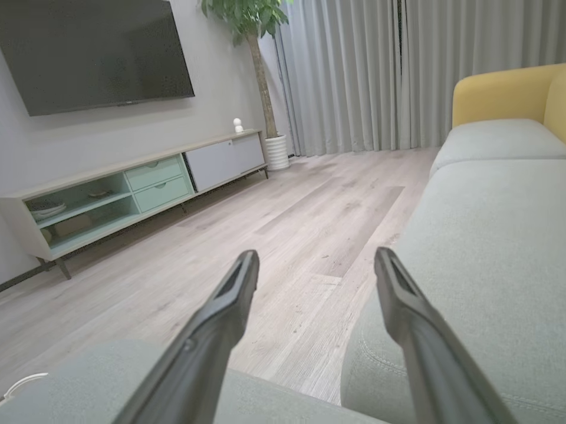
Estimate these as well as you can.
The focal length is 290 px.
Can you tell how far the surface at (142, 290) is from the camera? It's roughly 4.6 feet from the lens.
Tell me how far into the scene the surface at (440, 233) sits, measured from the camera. About 2.1 feet.
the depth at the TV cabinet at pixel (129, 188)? The camera is 6.3 feet from the TV cabinet at pixel (129, 188).
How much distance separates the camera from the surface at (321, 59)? It's about 11.0 feet away.
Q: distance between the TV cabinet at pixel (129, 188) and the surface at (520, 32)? Looks like 10.8 feet.
